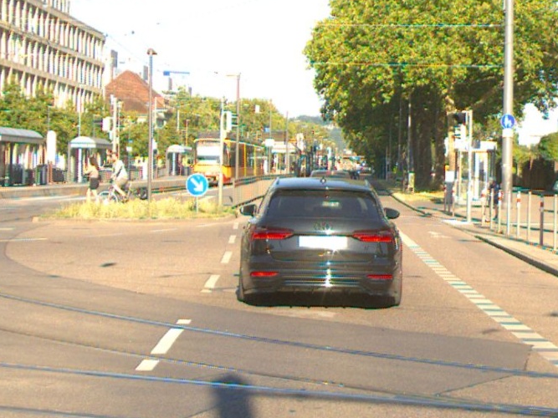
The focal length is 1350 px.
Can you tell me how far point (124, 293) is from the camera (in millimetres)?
16577

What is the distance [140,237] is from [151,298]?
47.3ft

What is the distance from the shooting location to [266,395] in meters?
9.16

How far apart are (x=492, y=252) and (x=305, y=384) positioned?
1859cm

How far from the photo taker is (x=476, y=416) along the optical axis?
8310mm

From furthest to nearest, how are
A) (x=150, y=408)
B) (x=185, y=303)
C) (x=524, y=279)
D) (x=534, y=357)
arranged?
(x=524, y=279), (x=185, y=303), (x=534, y=357), (x=150, y=408)

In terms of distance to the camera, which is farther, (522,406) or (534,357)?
(534,357)

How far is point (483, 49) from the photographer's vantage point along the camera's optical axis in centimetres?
7033

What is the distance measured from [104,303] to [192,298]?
121cm

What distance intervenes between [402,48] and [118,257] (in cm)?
4847

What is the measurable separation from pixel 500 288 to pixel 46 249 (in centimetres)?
1001

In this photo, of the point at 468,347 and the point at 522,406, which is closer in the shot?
the point at 522,406

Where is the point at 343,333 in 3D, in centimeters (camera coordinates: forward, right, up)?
(1262, 60, -110)

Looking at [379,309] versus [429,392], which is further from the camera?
[379,309]

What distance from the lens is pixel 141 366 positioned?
1041 centimetres

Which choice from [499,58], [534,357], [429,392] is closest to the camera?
[429,392]

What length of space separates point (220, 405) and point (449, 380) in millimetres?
2039

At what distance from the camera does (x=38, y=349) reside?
11361 mm

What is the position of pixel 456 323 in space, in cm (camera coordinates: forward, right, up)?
(1383, 182, -113)

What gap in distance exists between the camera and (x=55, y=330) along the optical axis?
41.8 feet

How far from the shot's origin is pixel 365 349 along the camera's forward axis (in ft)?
37.5

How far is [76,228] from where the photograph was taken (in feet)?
108

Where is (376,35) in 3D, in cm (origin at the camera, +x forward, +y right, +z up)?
(7581, 546, 934)
